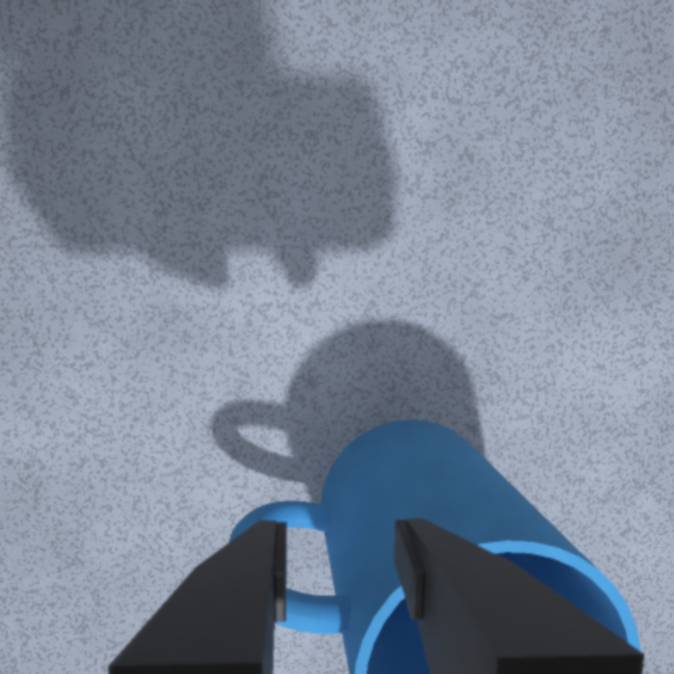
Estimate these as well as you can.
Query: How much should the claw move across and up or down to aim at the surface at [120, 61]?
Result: left by 7.5 cm, then up by 13.0 cm
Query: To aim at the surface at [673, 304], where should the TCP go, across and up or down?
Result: right by 15.3 cm, then up by 3.6 cm
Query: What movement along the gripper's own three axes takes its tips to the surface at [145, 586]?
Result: left by 7.5 cm, then down by 8.5 cm, then forward by 11.5 cm
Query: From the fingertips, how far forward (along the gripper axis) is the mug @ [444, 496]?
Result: 4.5 cm
